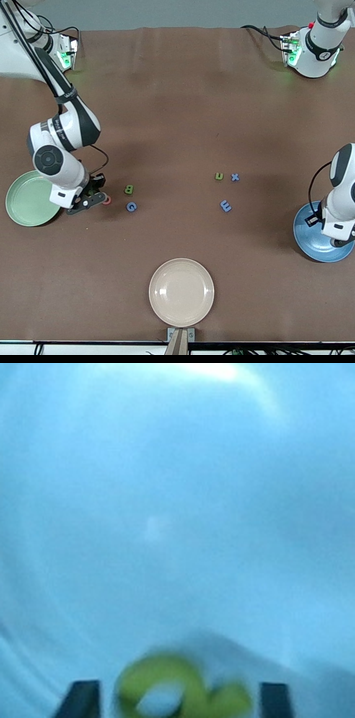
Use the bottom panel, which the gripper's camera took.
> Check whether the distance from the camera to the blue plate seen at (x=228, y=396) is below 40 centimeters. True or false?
True
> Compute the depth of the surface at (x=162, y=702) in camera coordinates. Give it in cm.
Estimated at 17.3 centimeters.
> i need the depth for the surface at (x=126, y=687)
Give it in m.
Depth: 0.179 meters.
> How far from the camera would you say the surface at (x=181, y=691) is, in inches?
It's roughly 6.6 inches from the lens.
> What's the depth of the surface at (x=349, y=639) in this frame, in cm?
That's 17.6 centimeters.
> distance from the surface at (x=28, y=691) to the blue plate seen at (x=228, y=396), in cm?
~10.5 centimeters
